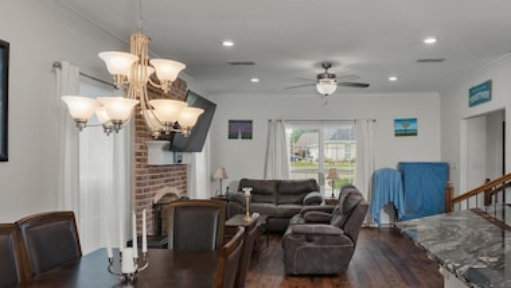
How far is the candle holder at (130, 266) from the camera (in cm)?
203.1
